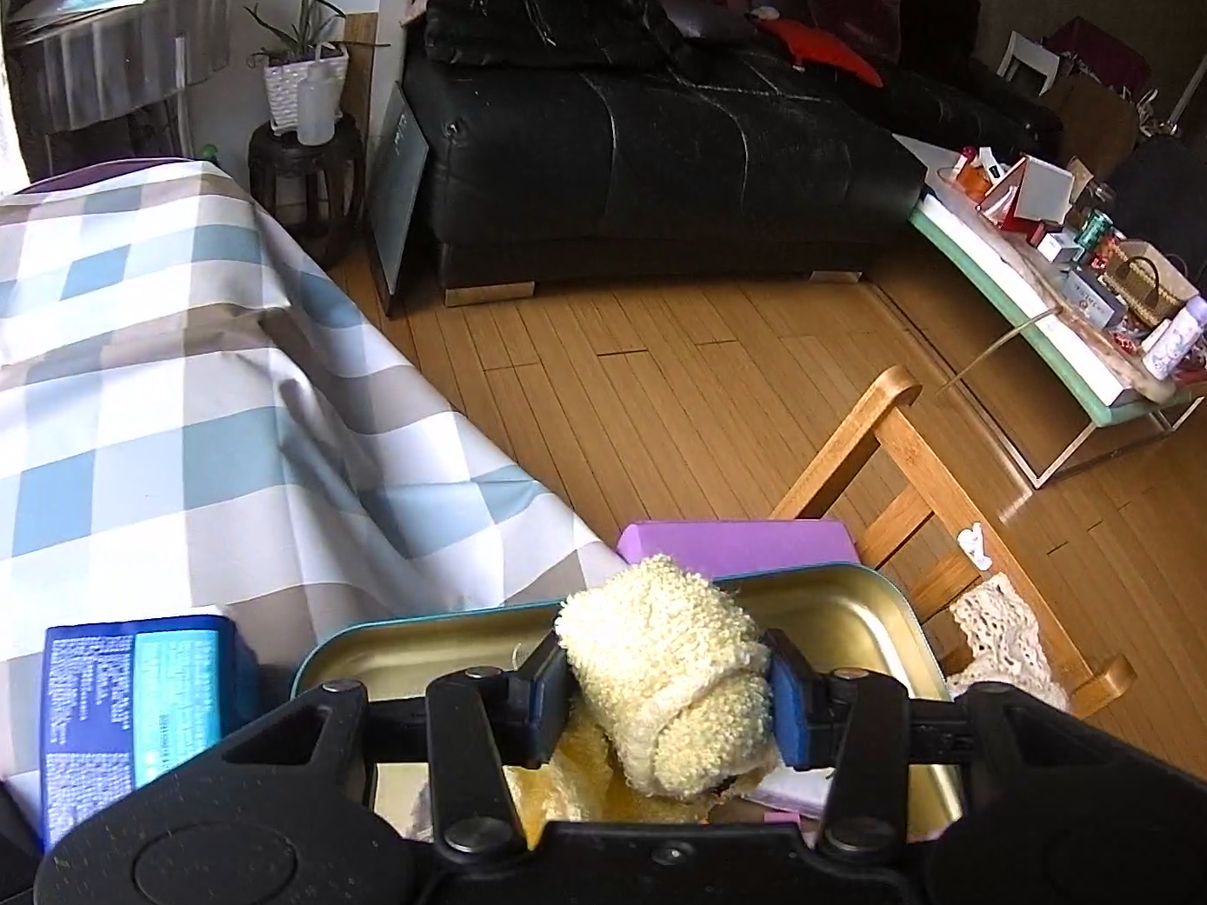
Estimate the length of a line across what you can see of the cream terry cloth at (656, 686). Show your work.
Physical size ~ 3.6 cm
Opposite edges: (596, 717), (756, 637)
Size in the image = sqrt((756 - 596)**2 + (717 - 637)**2) = 179 px
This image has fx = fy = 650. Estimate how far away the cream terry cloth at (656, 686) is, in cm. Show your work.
Depth = focal length * physical size / size in the image = 650 * 3.6 / 179 = 13.1 cm
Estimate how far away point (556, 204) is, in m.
0.886
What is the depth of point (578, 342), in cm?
103.3
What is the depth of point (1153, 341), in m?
0.992
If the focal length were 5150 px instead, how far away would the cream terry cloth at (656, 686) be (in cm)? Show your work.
Depth = focal length * physical size / size in the image = 5150 * 3.6 / 179 = 103.6 cm
